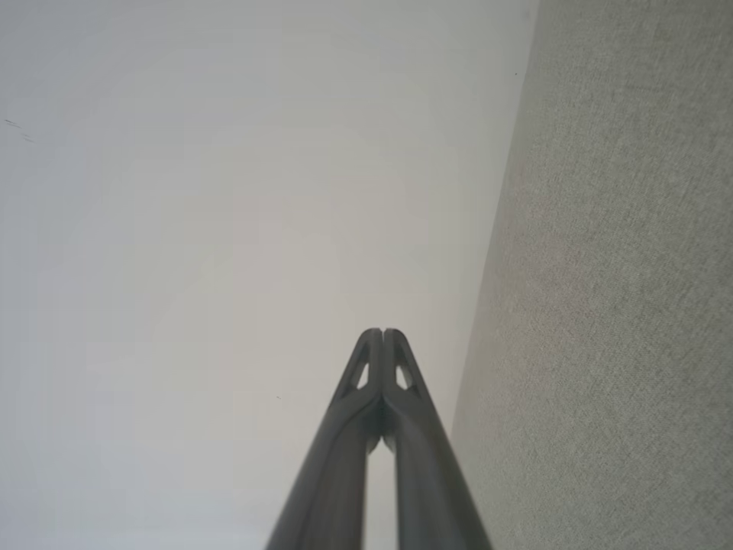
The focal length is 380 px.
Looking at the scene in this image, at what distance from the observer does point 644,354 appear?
170 millimetres

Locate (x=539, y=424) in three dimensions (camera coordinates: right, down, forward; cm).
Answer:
(12.8, 11.1, 27.3)

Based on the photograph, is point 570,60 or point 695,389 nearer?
point 695,389

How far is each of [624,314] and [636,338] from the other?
0.54 inches

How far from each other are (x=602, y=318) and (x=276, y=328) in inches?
17.06

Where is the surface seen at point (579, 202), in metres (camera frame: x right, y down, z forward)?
(0.131, -0.045, 0.227)

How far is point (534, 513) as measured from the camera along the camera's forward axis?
11.13 inches

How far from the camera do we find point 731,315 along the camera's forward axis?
12.7cm

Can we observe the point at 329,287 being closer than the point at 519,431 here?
No

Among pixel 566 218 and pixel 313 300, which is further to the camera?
pixel 313 300

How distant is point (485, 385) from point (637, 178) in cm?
29.1

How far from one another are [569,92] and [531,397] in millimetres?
222

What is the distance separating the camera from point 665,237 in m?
0.16

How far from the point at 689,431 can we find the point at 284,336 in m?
0.48

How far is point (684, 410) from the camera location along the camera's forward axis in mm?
147

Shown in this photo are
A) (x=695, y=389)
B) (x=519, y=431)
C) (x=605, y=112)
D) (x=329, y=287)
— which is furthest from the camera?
(x=329, y=287)

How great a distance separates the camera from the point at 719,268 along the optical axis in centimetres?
13.2

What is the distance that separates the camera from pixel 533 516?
0.928 ft

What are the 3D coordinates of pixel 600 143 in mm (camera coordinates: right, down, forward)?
(133, -74, 207)

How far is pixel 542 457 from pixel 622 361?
0.404 feet

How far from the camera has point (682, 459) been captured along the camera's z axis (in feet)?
0.49

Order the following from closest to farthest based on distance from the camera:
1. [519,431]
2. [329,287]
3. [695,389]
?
1. [695,389]
2. [519,431]
3. [329,287]

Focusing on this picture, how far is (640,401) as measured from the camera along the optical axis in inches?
6.77
